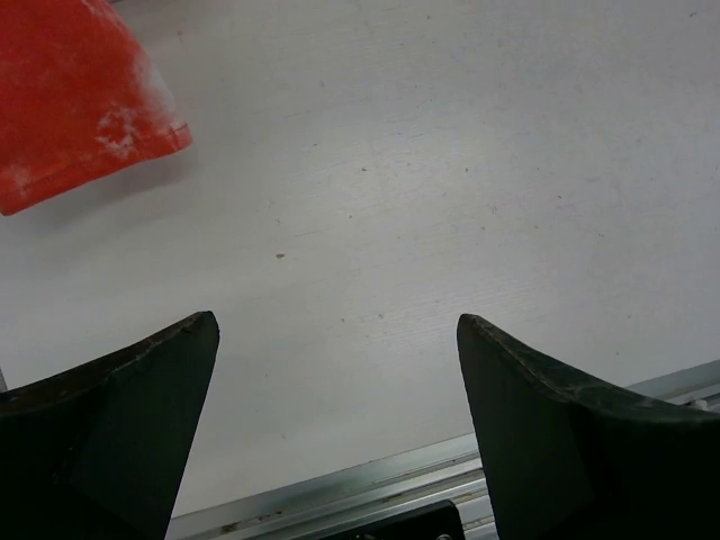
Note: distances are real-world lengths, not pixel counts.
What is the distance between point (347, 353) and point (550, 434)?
32.8cm

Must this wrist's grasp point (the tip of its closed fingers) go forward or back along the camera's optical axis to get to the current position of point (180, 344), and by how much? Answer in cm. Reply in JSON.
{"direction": "back", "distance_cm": 2.9}

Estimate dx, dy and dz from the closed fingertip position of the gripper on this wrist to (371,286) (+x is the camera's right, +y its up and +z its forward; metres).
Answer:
(0.024, 0.006, 0.251)

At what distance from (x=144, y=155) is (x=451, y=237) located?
261 millimetres

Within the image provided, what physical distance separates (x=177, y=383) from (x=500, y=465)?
86 millimetres

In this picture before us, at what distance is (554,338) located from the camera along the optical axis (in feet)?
1.396

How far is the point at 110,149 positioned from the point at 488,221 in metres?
0.312

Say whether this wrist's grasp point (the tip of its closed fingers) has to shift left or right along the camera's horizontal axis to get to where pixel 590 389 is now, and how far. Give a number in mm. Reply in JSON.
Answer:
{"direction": "right", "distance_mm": 50}

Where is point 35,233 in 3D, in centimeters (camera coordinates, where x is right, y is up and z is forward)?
(-26.3, 3.4, 36.3)

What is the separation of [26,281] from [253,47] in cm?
27.4

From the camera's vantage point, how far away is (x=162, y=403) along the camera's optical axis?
109 mm

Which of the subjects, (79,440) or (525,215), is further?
(525,215)

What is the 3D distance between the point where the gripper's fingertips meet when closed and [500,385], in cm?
6.0

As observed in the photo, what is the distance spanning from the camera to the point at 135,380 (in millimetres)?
96

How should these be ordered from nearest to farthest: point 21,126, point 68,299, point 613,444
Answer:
point 613,444
point 21,126
point 68,299

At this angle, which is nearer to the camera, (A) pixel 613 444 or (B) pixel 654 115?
(A) pixel 613 444

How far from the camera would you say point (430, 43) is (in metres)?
0.389

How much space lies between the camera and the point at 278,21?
0.372 meters

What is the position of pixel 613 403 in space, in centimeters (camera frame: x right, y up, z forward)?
(4.4, -2.2, 7.3)

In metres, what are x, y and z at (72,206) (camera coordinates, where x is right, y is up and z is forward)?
(-0.232, 0.057, 0.365)

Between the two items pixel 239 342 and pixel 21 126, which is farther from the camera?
pixel 239 342

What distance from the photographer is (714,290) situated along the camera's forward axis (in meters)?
0.443

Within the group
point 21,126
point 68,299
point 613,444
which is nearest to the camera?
point 613,444

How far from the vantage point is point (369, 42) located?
1.254 ft

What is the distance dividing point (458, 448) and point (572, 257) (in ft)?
0.702

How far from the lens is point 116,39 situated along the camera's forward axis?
9.99 inches

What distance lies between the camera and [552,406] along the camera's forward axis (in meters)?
0.078
